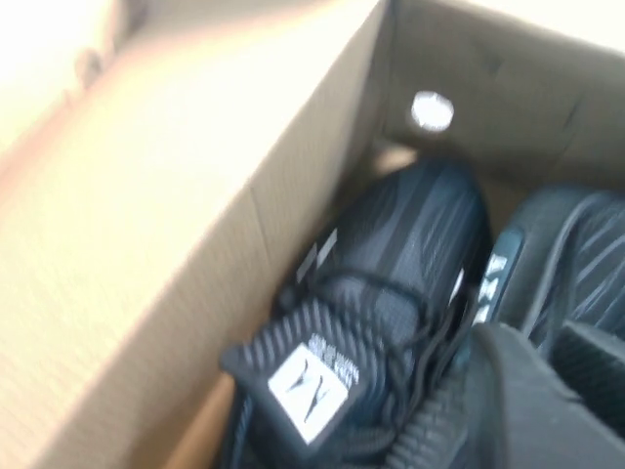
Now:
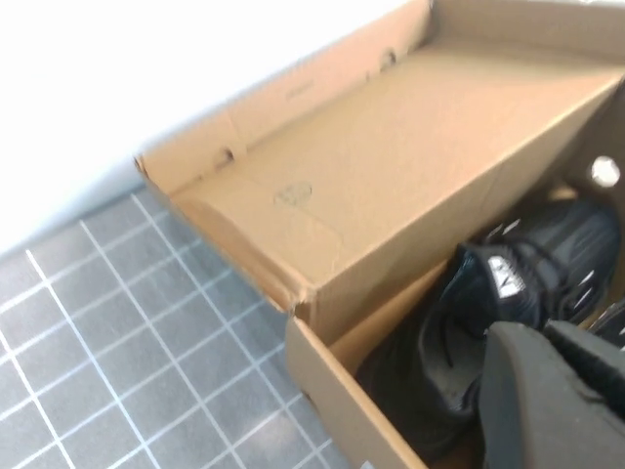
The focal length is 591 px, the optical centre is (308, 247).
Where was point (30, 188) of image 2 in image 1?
out of view
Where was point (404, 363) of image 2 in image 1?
out of view
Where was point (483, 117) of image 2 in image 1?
[207, 106]
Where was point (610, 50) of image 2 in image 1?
out of view
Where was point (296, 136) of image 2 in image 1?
out of view
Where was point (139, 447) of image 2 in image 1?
out of view
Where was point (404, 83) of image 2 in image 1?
[102, 81]
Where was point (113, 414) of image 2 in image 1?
out of view
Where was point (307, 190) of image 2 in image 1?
out of view
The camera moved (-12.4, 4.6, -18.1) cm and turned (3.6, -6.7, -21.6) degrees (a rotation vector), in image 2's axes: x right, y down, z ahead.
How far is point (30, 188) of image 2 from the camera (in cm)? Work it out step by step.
Same point in image 1: out of view, so can't triangulate
Estimated depth ~ 46.9 cm
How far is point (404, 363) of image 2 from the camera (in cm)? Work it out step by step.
Same point in image 1: out of view, so can't triangulate
Estimated depth ~ 39.6 cm
